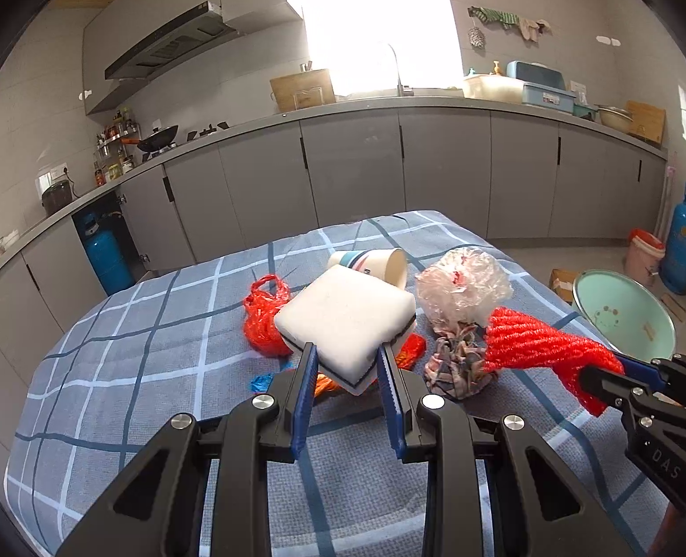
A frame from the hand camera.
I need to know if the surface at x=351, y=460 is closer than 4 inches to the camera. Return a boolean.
False

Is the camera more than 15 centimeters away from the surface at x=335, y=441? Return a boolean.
True

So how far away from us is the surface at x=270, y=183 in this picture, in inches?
About 48.0 inches from the camera.

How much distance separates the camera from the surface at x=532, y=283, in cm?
It's 30.6 centimeters away.

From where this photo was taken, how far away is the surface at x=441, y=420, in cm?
6.5 centimeters from the camera.

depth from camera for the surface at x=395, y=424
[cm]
It's 7.0 centimeters away.

